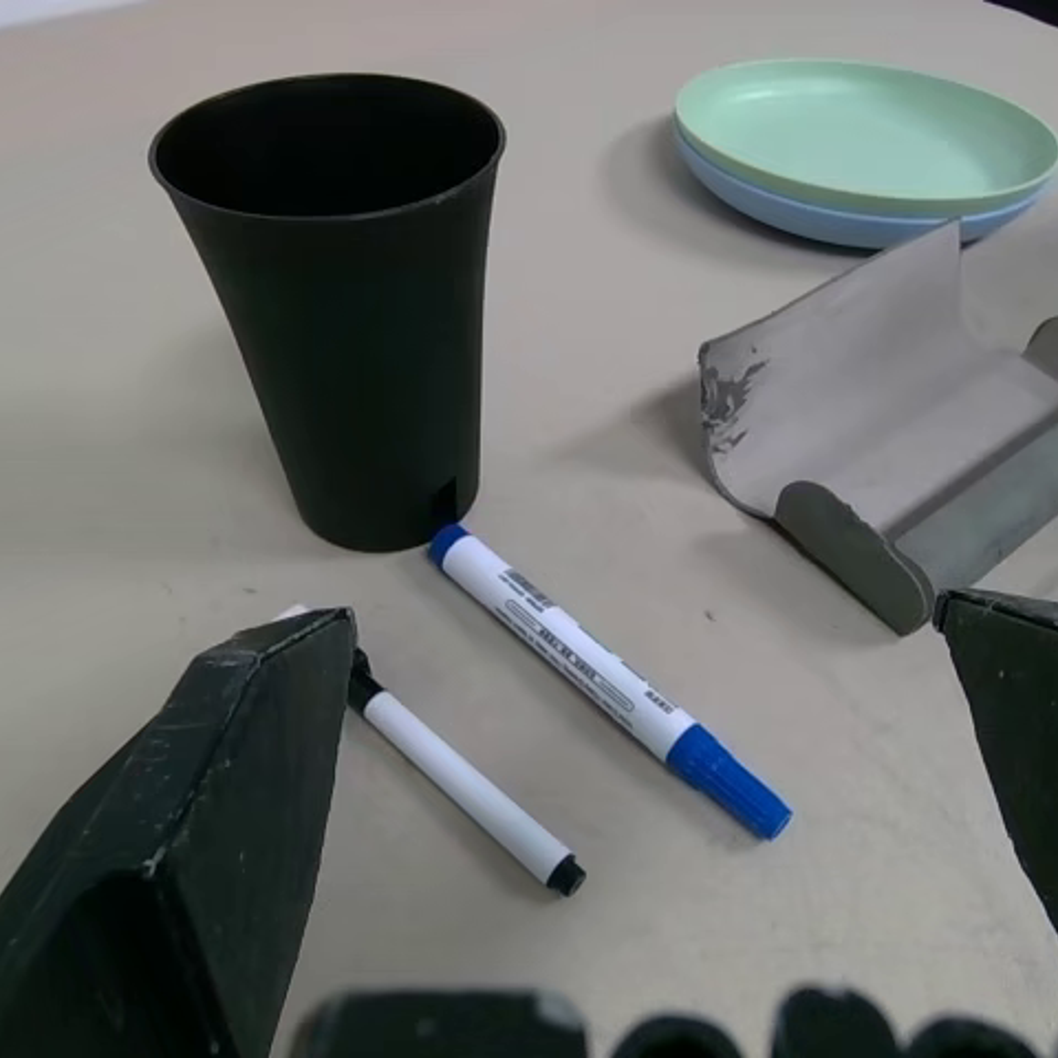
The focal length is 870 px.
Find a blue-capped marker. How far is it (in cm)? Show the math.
Location: (519, 605)
Edges: (435, 536), (783, 828)
Apparent span = √((783 − 435)² + (828 − 536)²) = 454 px
True span ≈ 12.1 cm
Depth = focal length × true span ÷ apparent span = 870 × 12.1 ÷ 454 = 23.2 cm
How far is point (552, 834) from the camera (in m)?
0.20
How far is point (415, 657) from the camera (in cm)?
23.5
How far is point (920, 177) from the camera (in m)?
0.44
